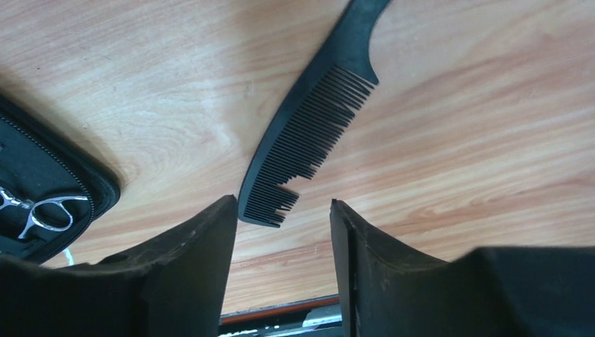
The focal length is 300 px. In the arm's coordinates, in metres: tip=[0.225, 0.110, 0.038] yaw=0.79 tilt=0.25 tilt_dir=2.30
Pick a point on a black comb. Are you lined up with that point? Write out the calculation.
Black comb: pixel (333, 87)
Spot straight below the gripper: (283, 170)
Offset right in the image ≈ 0.025 m
Offset up in the image ≈ 0.049 m
Image right, in the arm's axes = (cos(yaw), sin(yaw)) = (cos(0.79), sin(0.79)) = (0.704, 0.710)
Image up, in the arm's axes = (-sin(yaw), cos(yaw)) = (-0.710, 0.704)
Move = offset right × image right + offset up × image up = 0.025 × (0.704, 0.710) + 0.049 × (-0.710, 0.704) = (-0.017, 0.052) m
Goal = tip + move = (0.225, 0.110) + (-0.017, 0.052) = (0.208, 0.162) m
Length of the move = √((-0.017)² + 0.052²) = 0.055 m
Lined up (within 0.02 m)? 0.055 ≥ 0.02, so no
